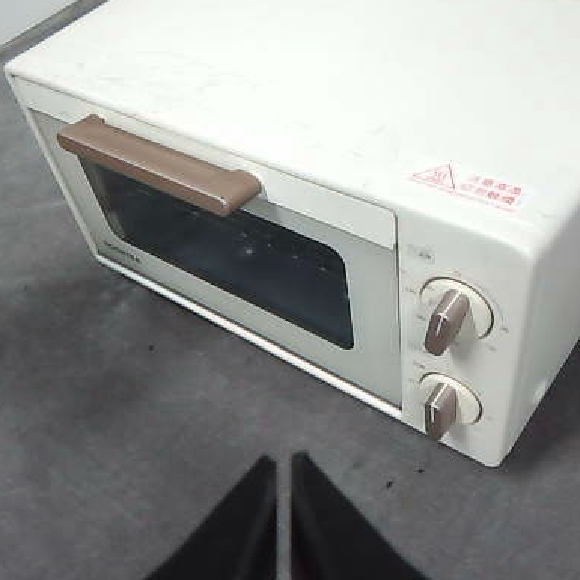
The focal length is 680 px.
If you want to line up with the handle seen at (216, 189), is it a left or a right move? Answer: left
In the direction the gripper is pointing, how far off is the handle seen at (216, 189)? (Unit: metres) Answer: 0.244 metres
